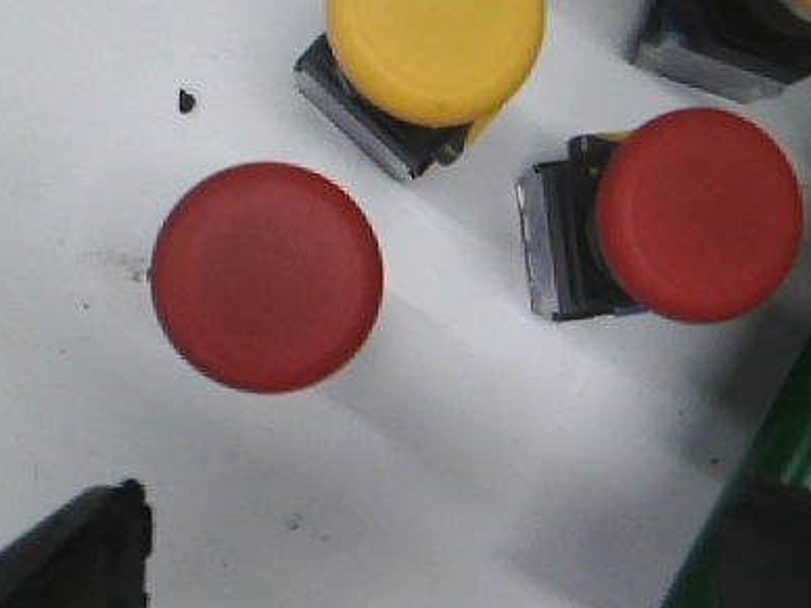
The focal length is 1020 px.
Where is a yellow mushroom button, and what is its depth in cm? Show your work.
Pixel: (433, 3)
Edges: (329, 11), (542, 11)
Apparent span = 542 - 329 = 213 px
Physical span ~ 3.7 cm
Distance = focal length * physical span / apparent span = 1020 * 3.7 / 213 = 17.7 cm
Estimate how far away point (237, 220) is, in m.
0.169
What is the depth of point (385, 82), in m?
0.174
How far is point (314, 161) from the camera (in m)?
0.246
